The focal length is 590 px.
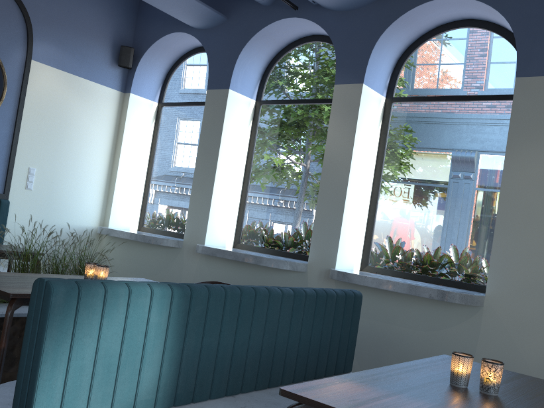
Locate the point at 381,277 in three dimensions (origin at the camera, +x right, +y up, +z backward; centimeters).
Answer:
(92, -62, -498)

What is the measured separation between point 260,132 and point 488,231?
2.71 metres

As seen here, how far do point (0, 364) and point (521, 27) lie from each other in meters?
4.26

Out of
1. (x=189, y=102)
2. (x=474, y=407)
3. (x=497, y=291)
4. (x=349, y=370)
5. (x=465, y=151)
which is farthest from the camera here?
(x=189, y=102)

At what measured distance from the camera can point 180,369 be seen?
7.80ft

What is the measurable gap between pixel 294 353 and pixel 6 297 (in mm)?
1514

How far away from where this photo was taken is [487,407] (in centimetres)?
194

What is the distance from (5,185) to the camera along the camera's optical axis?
611 centimetres

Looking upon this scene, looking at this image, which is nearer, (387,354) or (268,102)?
(387,354)

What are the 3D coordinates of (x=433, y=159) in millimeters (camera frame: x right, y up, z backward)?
(1454, 403, -5383)

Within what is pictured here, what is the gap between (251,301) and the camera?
2.72 m

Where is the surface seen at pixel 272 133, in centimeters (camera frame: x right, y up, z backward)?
(1, 78, -648)

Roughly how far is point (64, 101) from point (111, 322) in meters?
5.14

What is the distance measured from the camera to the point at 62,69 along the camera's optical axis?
656 cm

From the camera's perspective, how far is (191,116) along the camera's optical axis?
7.26 metres

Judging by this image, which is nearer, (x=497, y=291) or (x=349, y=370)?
(x=349, y=370)

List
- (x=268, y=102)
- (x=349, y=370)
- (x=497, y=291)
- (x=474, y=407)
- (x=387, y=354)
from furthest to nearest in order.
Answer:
1. (x=268, y=102)
2. (x=387, y=354)
3. (x=497, y=291)
4. (x=349, y=370)
5. (x=474, y=407)

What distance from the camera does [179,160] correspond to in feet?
23.9

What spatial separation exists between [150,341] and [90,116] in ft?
17.1

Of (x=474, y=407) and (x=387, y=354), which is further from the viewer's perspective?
(x=387, y=354)

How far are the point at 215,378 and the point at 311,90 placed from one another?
13.9ft

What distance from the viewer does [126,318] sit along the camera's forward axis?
2.13 metres

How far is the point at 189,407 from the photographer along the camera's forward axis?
7.88 ft
